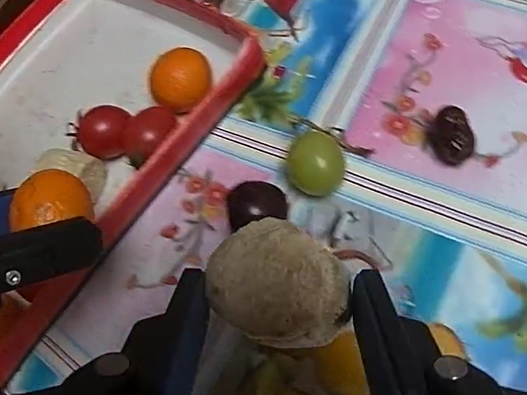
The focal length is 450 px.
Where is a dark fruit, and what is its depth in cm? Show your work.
Pixel: (252, 201)
Edge pixels: (226, 209), (284, 196)
Size in the image = sqrt((284 - 226)^2 + (209 - 196)^2) = 59 px
Physical size ≈ 2.5 cm
Depth = focal length * physical size / size in the image = 450 * 2.5 / 59 = 19.1 cm
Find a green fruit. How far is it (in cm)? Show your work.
Pixel: (313, 159)
Edge pixels: (306, 193), (325, 134)
Size in the image = sqrt((325 - 306)^2 + (193 - 134)^2) = 62 px
Physical size ≈ 2.6 cm
Depth = focal length * physical size / size in the image = 450 * 2.6 / 62 = 18.9 cm
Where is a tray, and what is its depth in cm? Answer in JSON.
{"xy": [82, 47], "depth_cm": 29.4}
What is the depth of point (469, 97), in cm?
20.4
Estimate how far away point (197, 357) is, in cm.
9.2
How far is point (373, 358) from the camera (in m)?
0.08
